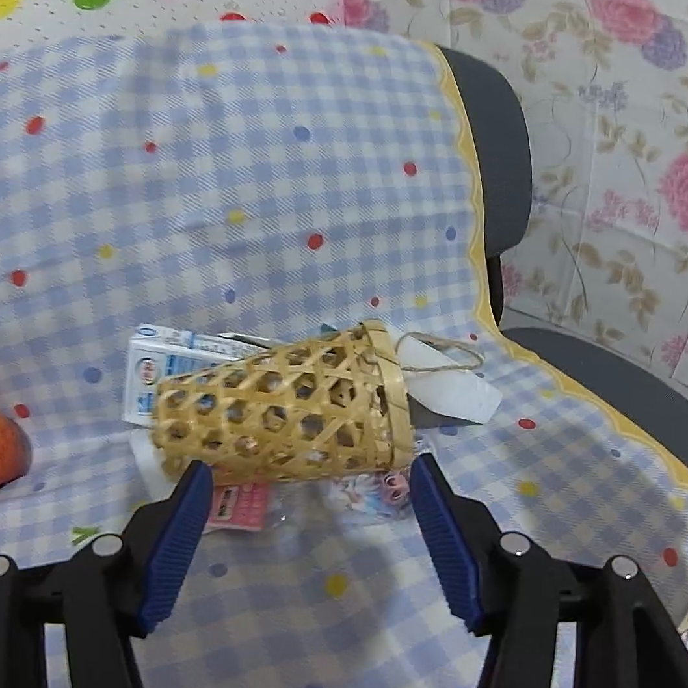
The estimated width of the woven bamboo basket @ (285,409) is 7.2 cm.
The camera depth at the woven bamboo basket @ (285,409) is 19.1 cm.
The depth of the grey chair @ (501,126) is 37.8 cm.
In this image, the depth of the blue-checked cloth @ (181,178) is roughly 27.6 cm.
